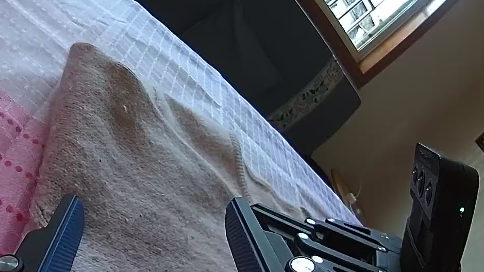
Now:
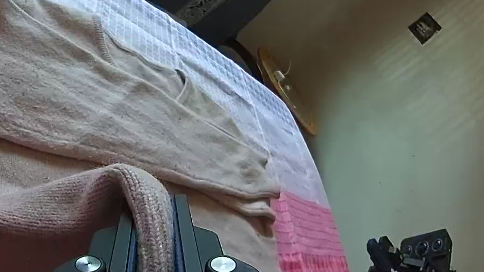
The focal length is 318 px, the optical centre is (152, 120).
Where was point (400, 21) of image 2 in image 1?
[468, 134]
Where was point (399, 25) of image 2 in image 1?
[467, 139]
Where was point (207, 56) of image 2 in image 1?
[315, 187]
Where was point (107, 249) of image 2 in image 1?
on the gripper
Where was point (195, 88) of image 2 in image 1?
hidden
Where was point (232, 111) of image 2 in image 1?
hidden
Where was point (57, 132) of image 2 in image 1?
out of view
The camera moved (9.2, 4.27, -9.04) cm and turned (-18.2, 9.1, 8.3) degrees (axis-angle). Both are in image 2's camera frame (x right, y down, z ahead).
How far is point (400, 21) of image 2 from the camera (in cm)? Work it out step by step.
In image 1: (468, 134)
Lens distortion: too large to triangulate
Depth by eye ≈ 142.4 cm
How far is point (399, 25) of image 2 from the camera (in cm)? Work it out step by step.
In image 1: (467, 139)
Lens distortion: too large to triangulate
Depth by eye ≈ 142.7 cm
